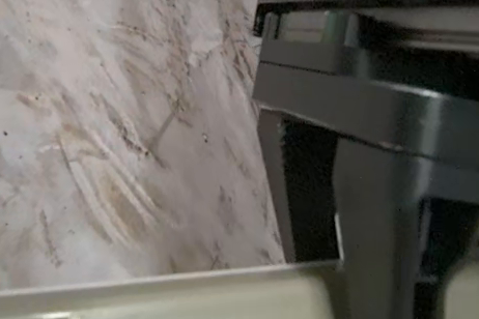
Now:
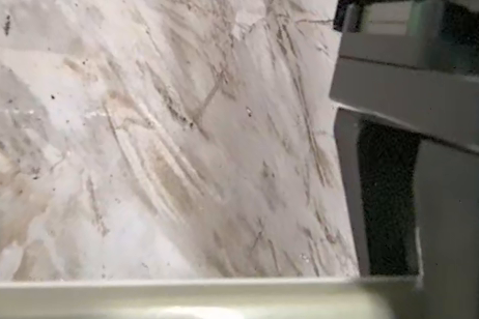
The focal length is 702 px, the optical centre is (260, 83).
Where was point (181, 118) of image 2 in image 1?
[137, 147]
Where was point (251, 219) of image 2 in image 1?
[207, 243]
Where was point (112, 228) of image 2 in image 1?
[66, 259]
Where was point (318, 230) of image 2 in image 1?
[276, 251]
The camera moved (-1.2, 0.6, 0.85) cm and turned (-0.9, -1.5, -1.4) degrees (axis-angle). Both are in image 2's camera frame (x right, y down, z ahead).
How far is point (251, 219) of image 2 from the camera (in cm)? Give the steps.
Same point in image 1: (207, 243)
Lens distortion: small, but non-square pixels can throw off triangulation
Estimated depth: about 28.5 cm
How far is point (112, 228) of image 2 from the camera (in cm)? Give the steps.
Same point in image 1: (66, 259)
Lens distortion: small, but non-square pixels can throw off triangulation
Estimated depth: about 23.2 cm
